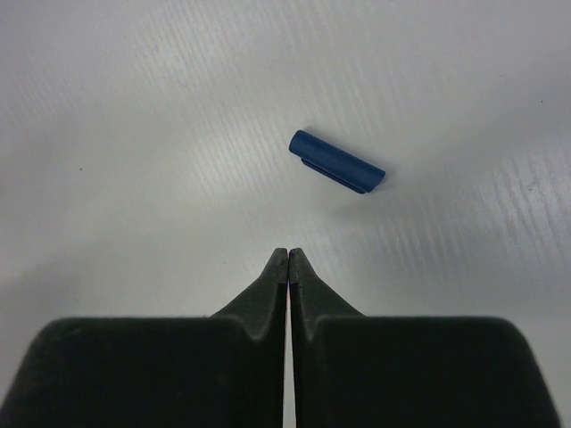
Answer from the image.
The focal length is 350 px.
the depth at point [69, 20]?
Answer:
0.175 m.
How far does the camera sit from point [192, 59]?
Answer:
0.161 m.
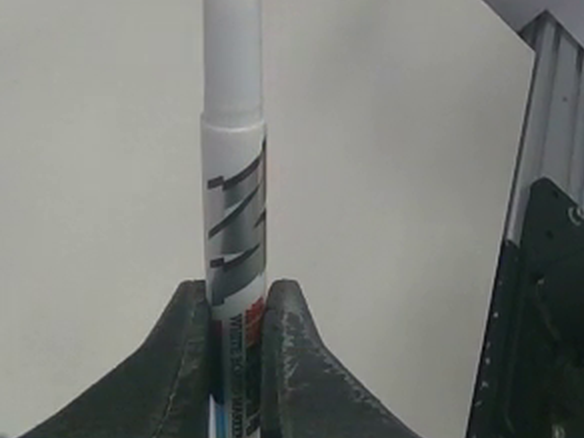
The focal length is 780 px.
the depth at point [545, 221]?
Answer:
0.521 m.
How far does the camera sit from point [231, 219]?
Answer:
0.119 m.
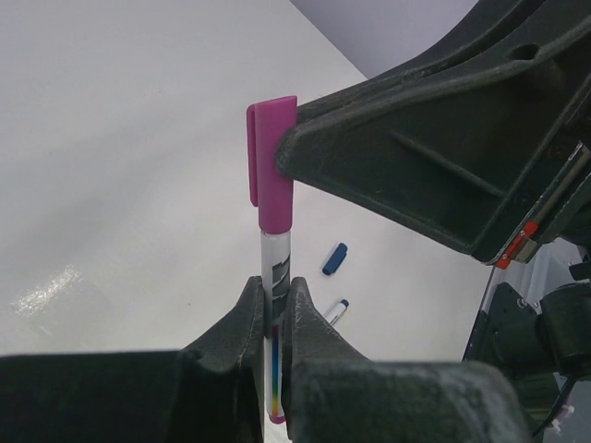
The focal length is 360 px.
the depth at point [222, 372]?
Answer:
0.040 m.
How far does the camera sit from point [552, 200]?
Answer:
0.121 m.
